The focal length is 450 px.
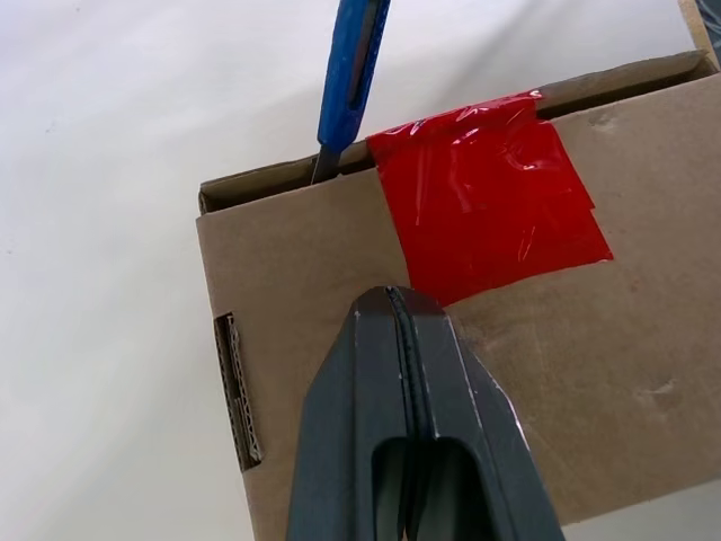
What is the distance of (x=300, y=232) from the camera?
0.348 ft

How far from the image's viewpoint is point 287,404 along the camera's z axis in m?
0.095

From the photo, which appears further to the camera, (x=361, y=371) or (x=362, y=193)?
(x=362, y=193)

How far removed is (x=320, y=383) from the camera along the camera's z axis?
67mm

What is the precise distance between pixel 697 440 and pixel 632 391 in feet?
0.047

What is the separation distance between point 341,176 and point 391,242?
0.021 metres

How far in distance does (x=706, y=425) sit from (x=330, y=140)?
10.0 centimetres

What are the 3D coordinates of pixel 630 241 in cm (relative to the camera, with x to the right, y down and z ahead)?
(6.3, -0.7, 10.0)

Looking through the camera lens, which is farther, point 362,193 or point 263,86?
point 263,86

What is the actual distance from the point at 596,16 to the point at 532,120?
115mm

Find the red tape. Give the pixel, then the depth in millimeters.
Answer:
(486, 194), 105 millimeters

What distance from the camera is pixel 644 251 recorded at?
3.90 inches

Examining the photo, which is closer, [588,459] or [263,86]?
[588,459]

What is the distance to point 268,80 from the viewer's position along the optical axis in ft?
0.611

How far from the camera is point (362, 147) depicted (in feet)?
0.365

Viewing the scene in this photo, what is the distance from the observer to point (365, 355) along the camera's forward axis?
0.067m

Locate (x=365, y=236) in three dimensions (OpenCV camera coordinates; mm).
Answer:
(2, -9, 105)

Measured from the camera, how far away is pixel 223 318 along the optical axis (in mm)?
104
